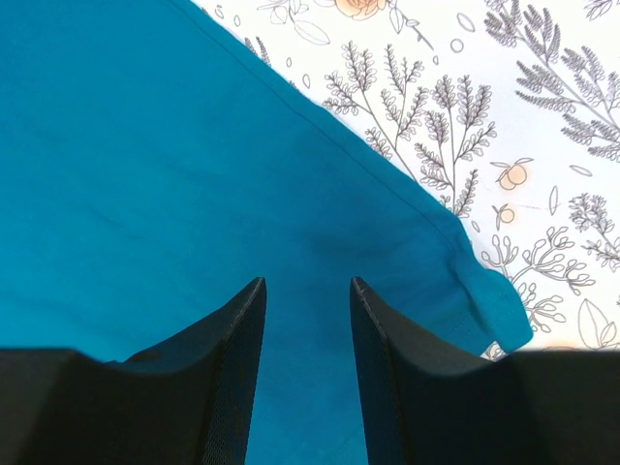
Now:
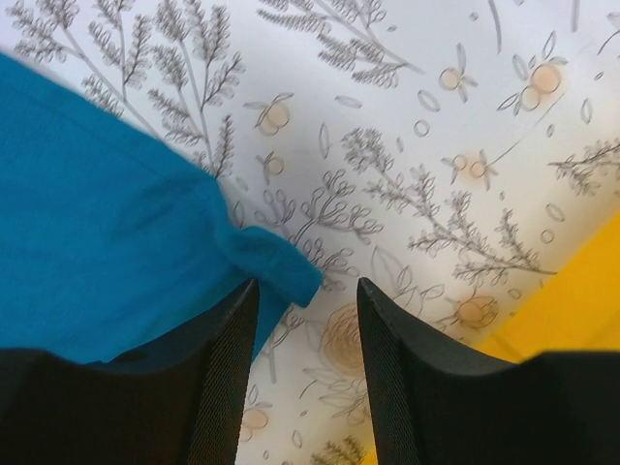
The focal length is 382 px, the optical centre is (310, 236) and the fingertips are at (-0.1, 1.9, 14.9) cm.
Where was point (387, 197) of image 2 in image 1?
[603, 256]
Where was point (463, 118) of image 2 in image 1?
out of view
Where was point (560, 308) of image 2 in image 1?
out of view
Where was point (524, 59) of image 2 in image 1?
out of view
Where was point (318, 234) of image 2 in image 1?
[533, 279]
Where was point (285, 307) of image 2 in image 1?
[492, 339]
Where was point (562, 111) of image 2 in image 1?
out of view
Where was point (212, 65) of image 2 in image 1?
[470, 129]
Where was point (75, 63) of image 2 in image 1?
[363, 117]
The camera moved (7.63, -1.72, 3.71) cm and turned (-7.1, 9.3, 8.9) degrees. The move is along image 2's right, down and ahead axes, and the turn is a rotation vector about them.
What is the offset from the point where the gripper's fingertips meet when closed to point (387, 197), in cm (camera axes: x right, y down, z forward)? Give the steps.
Same point in image 1: (603, 256)
Lens distortion: small
Without the rotation = (603, 256) rotated by (7.1, -9.3, -8.9) degrees = (513, 172)
Shift in x = 513 - 387 = 126 px
Pixels from centre = 513 - 310 = 203 px
Depth = (focal length × move right - pixels from centre × move ahead) / shift = (382 × 7.63 - 203 × 3.71) / 126 = (2914.66 - 753.13) / 126 = 2161.53 / 126 = 17.2 cm
Right of the camera = (x - centre x) × depth / focal length = (387 - 310) × 17.2 / 382 = 3.5 cm
Down from the camera = (y - centre y) × depth / focal length = (197 - 236) × 17.2 / 382 = -1.8 cm
Offset = (right, down, depth) - fingertips = (3.5, -1.8, 17.2) - (-0.1, 1.9, 14.9) = (3.6, -3.7, 2.3) cm
Would the fingertips close on that exact spot? no
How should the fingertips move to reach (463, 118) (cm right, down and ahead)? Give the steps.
Same point in image 1: out of view, so can't triangulate
Depth ≈ 16.1 cm
Right of the camera = (x - centre x) × depth / focal length = (463 - 310) × 16.1 / 382 = 6.4 cm
Down from the camera = (y - centre y) × depth / focal length = (118 - 236) × 16.1 / 382 = -5.0 cm
Offset = (right, down, depth) - fingertips = (6.4, -5.0, 16.1) - (-0.1, 1.9, 14.9) = (6.5, -6.9, 1.2) cm
Would the fingertips close on that exact spot? no
